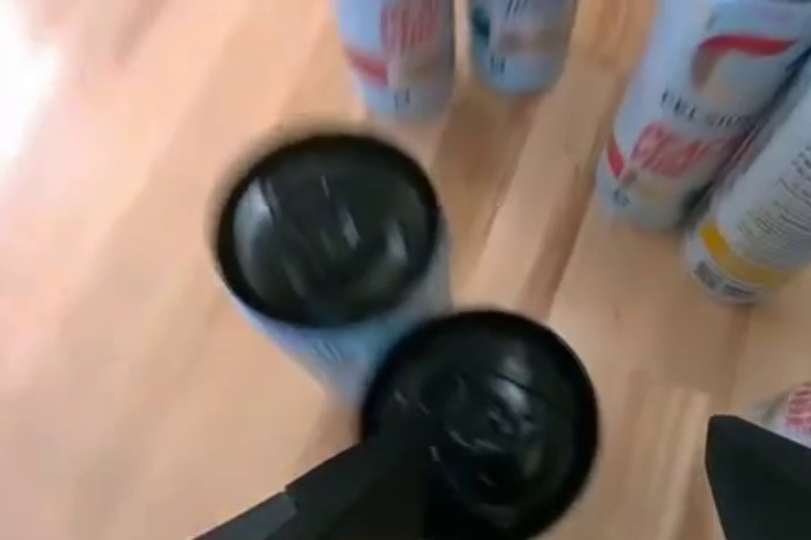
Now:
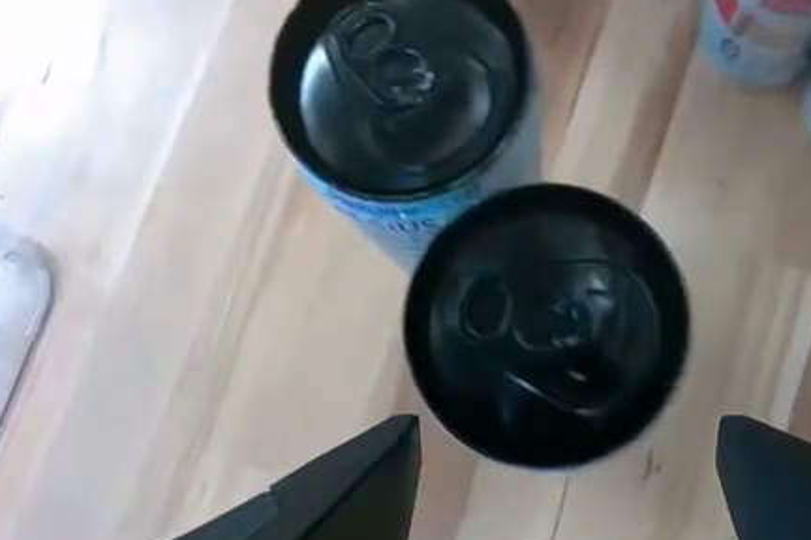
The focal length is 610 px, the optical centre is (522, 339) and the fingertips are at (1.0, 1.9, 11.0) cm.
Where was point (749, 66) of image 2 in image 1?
[637, 212]
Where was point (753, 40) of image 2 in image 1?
[638, 193]
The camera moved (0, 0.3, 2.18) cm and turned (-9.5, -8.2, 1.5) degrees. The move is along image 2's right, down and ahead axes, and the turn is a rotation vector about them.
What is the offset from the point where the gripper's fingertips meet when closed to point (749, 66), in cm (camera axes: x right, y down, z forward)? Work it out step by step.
Match in image 1: (637, 212)
Lens distortion: small, but the point shifts too little to triangulate reliably
Estimated depth ≈ 26.4 cm
Right of the camera = (x − centre x) × depth ÷ focal length = (749 − 522) × 26.4 ÷ 610 = 9.8 cm
Down from the camera = (y − centre y) × depth ÷ focal length = (66 − 339) × 26.4 ÷ 610 = -11.8 cm
Offset = (right, down, depth) − fingertips = (9.8, -11.8, 26.4) − (1.0, 1.9, 11.0) = (8.8, -13.7, 15.4) cm
Between the fingers? no
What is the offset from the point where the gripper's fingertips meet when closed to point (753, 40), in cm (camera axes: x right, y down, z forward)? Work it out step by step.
Match in image 1: (638, 193)
Lens distortion: small, but the point shifts too little to triangulate reliably
Estimated depth ≈ 25.1 cm
Right of the camera ≈ 9.6 cm
Down from the camera ≈ -12.5 cm
Offset = (right, down, depth) − fingertips = (9.6, -12.5, 25.1) − (1.0, 1.9, 11.0) = (8.6, -14.4, 14.1) cm
Between the fingers? no
